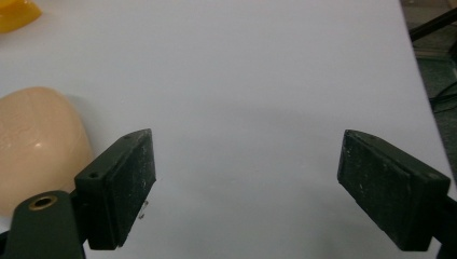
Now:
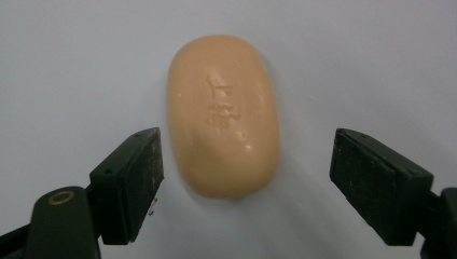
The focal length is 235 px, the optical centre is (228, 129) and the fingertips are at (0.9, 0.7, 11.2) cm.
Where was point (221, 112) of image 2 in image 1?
[12, 133]
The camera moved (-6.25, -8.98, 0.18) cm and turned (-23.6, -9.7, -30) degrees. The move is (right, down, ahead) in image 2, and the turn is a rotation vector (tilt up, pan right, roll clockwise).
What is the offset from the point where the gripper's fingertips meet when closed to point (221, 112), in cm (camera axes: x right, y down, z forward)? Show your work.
Same point in image 1: (12, 133)
Lens distortion: small
With the camera's turn undone = (12, 133) rotated by (23.6, 9.7, 30) degrees = (98, -67)
Shift in y = -67 - 112 = -179 px
Pixels from centre = -67 - 129 = -196 px
Depth = (focal length * move down - pixels from centre * move ahead) / shift = (235 * (-8.98) - (-196) * 0.18) / (-179) = (-2110.3 - (-35.28)) / (-179) = -2075.02 / (-179) = 11.6 cm
Right of the camera = (x - centre x) * depth / focal length = (221 - 228) * 11.6 / 235 = -0.3 cm
Down from the camera = (y - centre y) * depth / focal length = (112 - 129) * 11.6 / 235 = -0.8 cm
From the fingertips = (right, down, depth) - fingertips = (-0.3, -0.8, 11.6) - (0.9, 0.7, 11.2) = (-1.2, -1.5, 0.4) cm
Between the fingers? maybe
